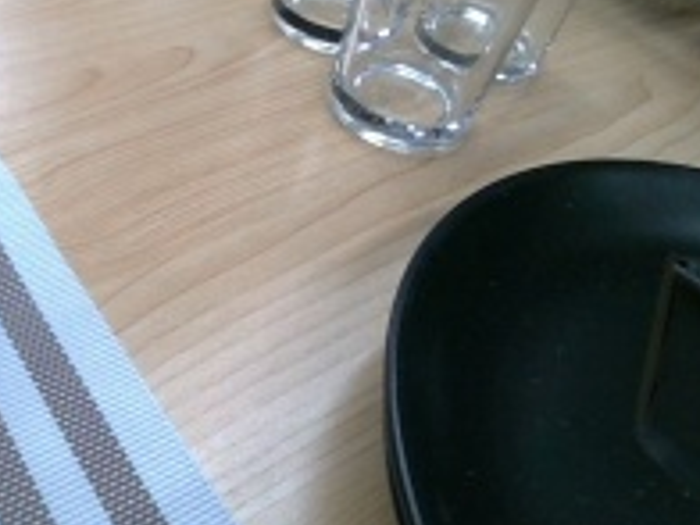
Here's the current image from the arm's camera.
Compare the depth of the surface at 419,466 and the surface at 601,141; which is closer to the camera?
The surface at 419,466 is closer to the camera.
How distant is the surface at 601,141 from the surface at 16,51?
Close to 236 mm.
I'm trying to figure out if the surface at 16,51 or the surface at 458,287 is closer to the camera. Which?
Closer: the surface at 458,287
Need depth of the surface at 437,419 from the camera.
The camera is 188 mm from the surface at 437,419.
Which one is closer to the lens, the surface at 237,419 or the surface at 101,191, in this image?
The surface at 237,419 is closer.
